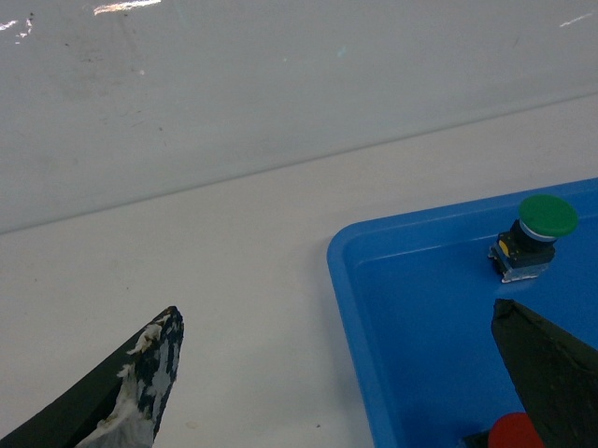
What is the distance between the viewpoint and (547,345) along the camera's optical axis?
0.273 ft

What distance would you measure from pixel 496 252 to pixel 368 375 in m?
0.154

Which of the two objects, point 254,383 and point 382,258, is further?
point 382,258

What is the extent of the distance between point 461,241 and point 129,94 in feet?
1.146

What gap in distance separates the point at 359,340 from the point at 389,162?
0.232 m

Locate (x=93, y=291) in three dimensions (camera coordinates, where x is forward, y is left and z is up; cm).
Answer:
(35.1, 20.2, -5.2)

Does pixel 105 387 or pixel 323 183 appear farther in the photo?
pixel 323 183

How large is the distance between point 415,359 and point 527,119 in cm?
34.8

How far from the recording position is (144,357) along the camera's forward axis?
0.258 ft

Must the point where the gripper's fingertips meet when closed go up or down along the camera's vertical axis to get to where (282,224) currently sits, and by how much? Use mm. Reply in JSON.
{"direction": "up", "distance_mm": 34}

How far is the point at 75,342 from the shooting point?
32.1 centimetres

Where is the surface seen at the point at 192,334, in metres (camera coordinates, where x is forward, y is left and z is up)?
(0.316, 0.099, -0.083)

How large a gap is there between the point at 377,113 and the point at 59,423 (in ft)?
1.447

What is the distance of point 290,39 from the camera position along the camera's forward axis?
1.230ft

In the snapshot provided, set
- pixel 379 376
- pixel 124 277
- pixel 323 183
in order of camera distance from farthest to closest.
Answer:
pixel 323 183, pixel 124 277, pixel 379 376

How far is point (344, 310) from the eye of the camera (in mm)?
282

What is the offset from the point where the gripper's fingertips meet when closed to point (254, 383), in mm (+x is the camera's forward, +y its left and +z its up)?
(188, 51, -90)

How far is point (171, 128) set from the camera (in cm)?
40.2

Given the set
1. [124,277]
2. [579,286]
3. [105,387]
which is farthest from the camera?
[124,277]

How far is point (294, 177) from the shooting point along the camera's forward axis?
42.6 centimetres

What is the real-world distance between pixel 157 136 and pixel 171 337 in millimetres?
362

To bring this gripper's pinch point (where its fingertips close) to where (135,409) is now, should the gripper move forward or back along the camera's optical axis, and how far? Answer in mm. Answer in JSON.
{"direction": "back", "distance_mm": 24}

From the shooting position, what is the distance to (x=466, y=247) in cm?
34.3

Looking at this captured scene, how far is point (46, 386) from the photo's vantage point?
0.985ft

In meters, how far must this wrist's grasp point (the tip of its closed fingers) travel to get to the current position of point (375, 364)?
0.176

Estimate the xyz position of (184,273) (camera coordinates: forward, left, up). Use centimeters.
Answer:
(35.6, 11.8, -3.5)

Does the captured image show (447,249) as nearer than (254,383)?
No
